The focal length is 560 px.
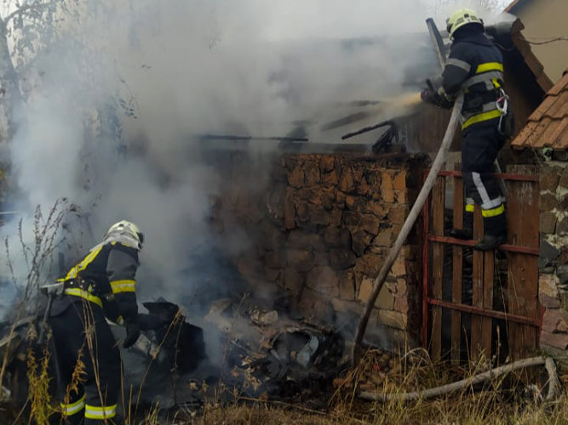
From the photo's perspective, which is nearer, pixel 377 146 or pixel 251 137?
pixel 377 146

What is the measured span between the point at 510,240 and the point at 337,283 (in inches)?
84.4

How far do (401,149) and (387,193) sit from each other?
57 cm

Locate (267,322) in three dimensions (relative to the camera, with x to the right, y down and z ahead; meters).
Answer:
(-0.19, 1.33, 6.75)

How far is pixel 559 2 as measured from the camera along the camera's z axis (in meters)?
11.4

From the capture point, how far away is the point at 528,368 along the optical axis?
15.2 feet

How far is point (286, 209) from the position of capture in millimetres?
6975

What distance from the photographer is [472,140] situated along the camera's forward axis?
4.86 meters

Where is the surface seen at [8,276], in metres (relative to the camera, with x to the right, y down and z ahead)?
(-2.92, 0.68, 6.10)

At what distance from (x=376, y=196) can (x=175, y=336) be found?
2.54 meters

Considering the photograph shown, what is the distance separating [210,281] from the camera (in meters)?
7.69

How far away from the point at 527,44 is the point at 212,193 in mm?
4472

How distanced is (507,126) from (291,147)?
2.98 m

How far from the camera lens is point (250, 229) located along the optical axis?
752 centimetres

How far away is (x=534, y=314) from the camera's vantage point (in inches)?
187

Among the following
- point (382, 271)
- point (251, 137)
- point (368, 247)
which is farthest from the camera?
point (251, 137)

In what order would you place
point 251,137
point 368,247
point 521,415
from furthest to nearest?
point 251,137, point 368,247, point 521,415

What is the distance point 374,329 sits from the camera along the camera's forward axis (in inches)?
234

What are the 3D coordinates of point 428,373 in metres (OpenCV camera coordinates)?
(1.37, 1.53, 5.20)

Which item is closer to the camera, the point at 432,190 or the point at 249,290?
the point at 432,190

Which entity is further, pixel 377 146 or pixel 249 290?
pixel 249 290

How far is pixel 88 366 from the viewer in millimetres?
4723

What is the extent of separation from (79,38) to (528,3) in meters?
9.15
